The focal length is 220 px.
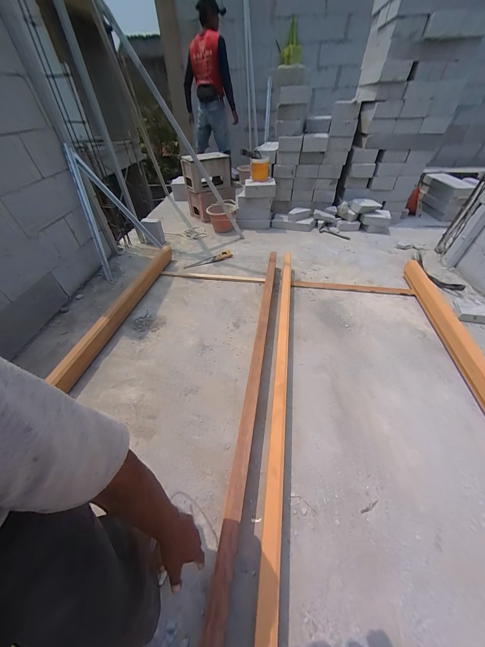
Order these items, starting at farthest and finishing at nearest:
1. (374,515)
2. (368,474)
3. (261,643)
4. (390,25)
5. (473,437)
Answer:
(390,25) > (473,437) > (368,474) > (374,515) > (261,643)

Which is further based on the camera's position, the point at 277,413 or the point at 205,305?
the point at 205,305

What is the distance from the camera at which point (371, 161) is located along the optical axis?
201.9 centimetres

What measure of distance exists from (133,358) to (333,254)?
1684 millimetres

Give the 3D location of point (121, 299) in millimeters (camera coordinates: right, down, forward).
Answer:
(-727, -146, 1339)

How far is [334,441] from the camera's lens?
2.780 feet

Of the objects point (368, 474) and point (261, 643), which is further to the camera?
point (368, 474)

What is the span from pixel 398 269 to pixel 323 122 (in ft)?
4.92

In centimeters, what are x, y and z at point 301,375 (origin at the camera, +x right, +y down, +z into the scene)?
(27.6, 24.6, 105.0)

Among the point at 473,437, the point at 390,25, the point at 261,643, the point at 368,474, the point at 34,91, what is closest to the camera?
the point at 261,643

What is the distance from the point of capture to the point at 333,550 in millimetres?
645

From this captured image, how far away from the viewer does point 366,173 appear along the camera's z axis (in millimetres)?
2061

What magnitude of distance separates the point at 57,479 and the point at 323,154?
2566 mm

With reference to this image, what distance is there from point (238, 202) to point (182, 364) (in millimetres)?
1709

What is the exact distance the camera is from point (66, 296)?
150.6 centimetres

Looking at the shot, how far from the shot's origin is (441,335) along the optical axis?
1220 millimetres

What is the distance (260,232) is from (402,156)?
4.548 ft

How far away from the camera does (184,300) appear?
1480mm

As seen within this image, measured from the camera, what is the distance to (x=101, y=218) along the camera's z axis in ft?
6.09

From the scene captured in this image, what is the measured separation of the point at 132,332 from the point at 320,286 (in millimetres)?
1247

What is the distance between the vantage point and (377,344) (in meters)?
1.18

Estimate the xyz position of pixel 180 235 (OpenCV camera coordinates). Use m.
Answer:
(-0.610, -0.861, 2.192)

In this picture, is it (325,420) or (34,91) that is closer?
(325,420)
